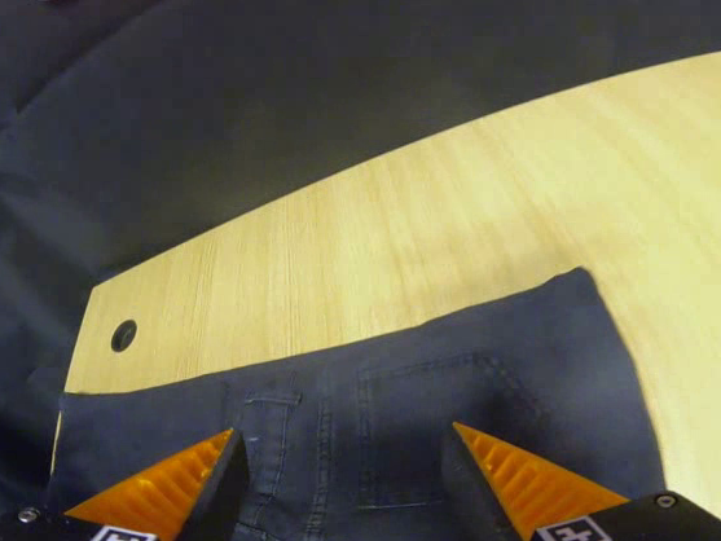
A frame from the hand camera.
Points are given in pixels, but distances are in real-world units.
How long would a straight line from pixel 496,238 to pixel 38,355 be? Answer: 88 cm
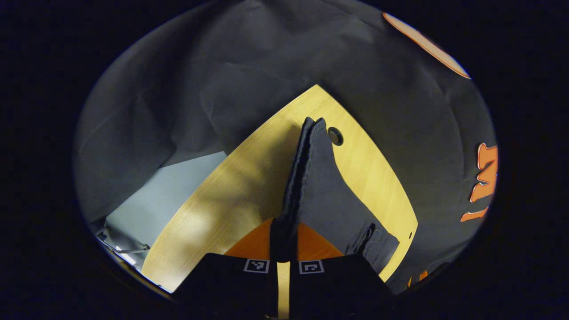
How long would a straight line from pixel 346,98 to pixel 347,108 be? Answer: 5 cm
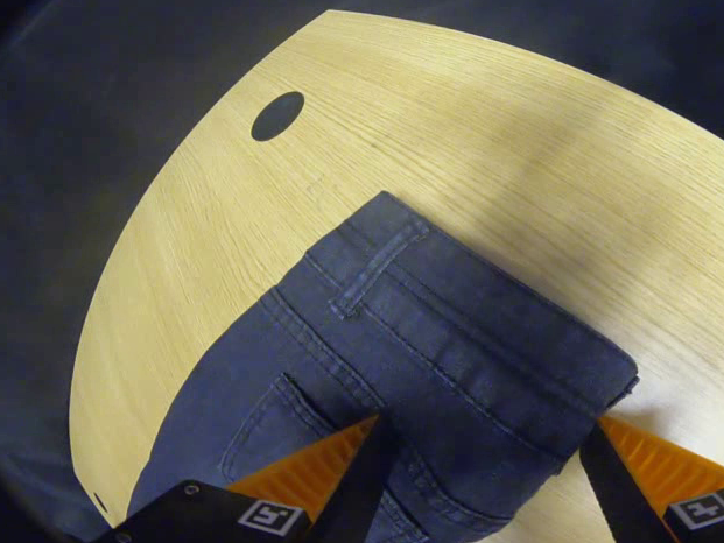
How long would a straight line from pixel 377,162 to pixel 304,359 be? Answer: 13 cm
